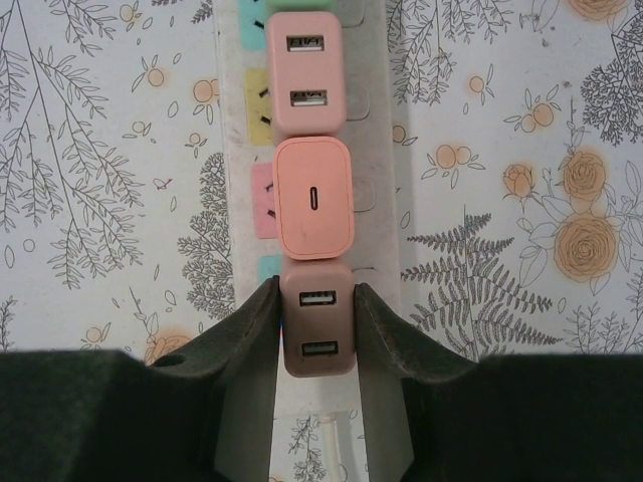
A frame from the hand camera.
- Need to know the nearer one: pixel (x=590, y=245) or pixel (x=271, y=316).
A) pixel (x=271, y=316)
B) pixel (x=590, y=245)
- A) pixel (x=271, y=316)
- What's the camera's distance to pixel (x=593, y=152)?
A) 22.4 cm
B) 39.6 cm
- A) 22.4 cm
- Is pixel (x=30, y=132) further away from the camera than pixel (x=309, y=131)?
A) No
B) Yes
- B) Yes
- More than 33 cm between the camera and pixel (x=572, y=144)?
A) Yes
B) No
- B) No
- Compute the norm of the vector from pixel (x=309, y=131) to pixel (x=572, y=144).
A) 32.2 cm
B) 17.2 cm
C) 60.4 cm
D) 113.4 cm
- B) 17.2 cm
